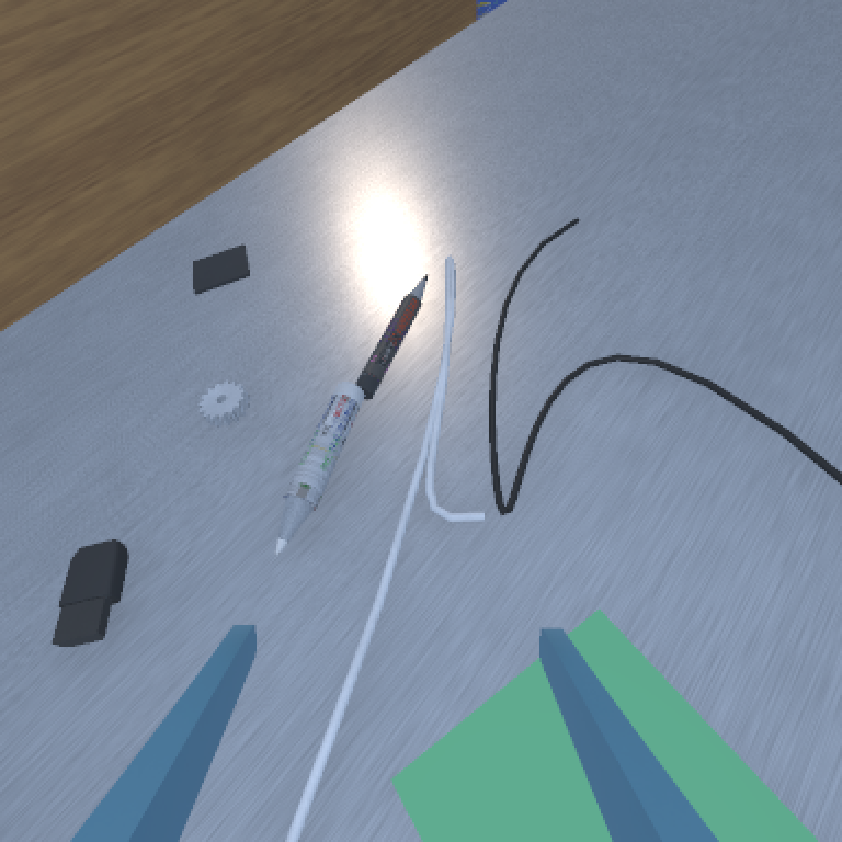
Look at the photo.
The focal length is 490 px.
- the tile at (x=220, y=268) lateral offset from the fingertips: 15.1 centimetres left
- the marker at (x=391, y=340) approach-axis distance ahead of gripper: 18.4 centimetres
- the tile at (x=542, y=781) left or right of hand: right
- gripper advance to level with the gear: 17.5 centimetres
